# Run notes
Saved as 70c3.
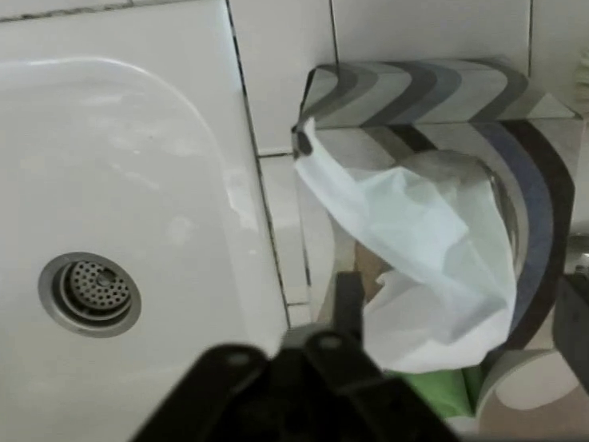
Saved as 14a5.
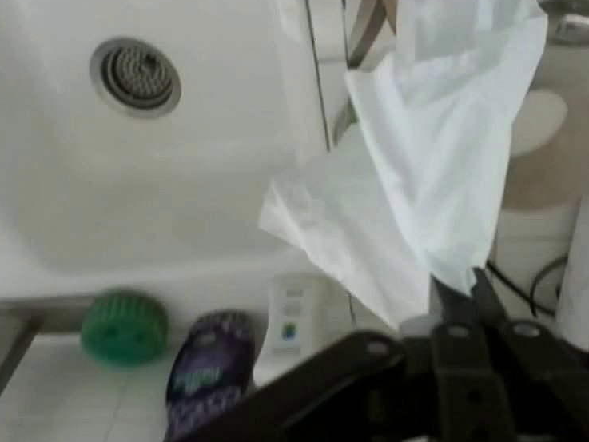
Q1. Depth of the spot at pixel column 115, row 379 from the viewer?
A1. Approximately 76.5 centimetres.

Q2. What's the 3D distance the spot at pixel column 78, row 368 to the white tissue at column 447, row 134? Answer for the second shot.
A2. approx 74.3 centimetres

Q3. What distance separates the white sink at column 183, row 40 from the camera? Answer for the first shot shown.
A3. Looks like 34.7 centimetres.

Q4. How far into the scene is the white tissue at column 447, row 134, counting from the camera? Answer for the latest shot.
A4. The white tissue at column 447, row 134 sits about 15.4 centimetres away.

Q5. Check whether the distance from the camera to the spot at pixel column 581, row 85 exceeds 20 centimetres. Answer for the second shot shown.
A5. Yes

